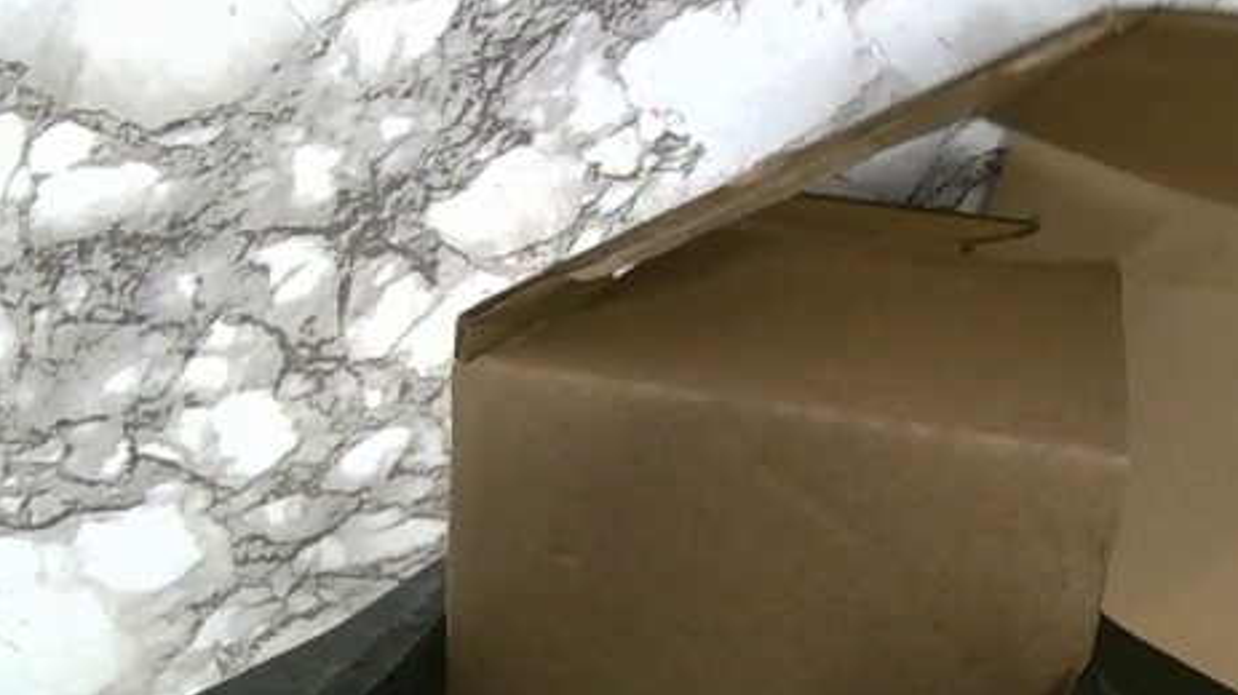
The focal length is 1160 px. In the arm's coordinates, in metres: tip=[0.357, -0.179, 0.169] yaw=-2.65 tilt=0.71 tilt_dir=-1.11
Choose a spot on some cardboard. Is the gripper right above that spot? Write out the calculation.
Cardboard: at (864, 439)
Where the gripper would land: (738, 561)
Offset right in the picture ≈ 0.012 m
Offset up in the picture ≈ 0.024 m
Picture right, in the arm's axes = (cos(yaw), sin(yaw)) = (cos(-2.65), sin(-2.65)) = (-0.882, -0.472)
Picture up, in the arm's axes = (-sin(yaw), cos(yaw)) = (0.472, -0.882)
Move = offset right × picture right + offset up × picture up = 0.012 × (-0.882, -0.472) + 0.024 × (0.472, -0.882) = (0.001, -0.027) m
Goal = tip + move = (0.357, -0.179) + (0.001, -0.027) = (0.358, -0.206) m
Length of the move = √(0.001² + (-0.027)²) = 0.027 m
Lined up (within 0.02 m)? 0.027 ≥ 0.02, so no
